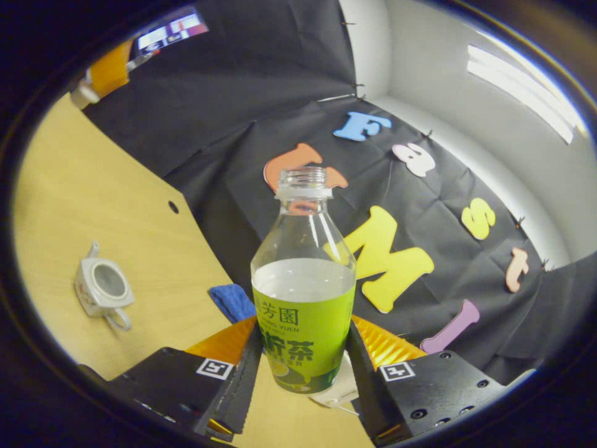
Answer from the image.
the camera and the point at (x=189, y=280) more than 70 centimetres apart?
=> No
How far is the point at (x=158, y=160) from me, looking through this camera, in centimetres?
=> 73.8 centimetres
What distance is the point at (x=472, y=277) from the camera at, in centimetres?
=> 55.6 centimetres
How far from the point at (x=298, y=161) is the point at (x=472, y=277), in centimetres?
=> 97.3 centimetres
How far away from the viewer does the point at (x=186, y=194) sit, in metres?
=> 0.826 metres
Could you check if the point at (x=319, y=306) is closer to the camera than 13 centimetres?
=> Yes
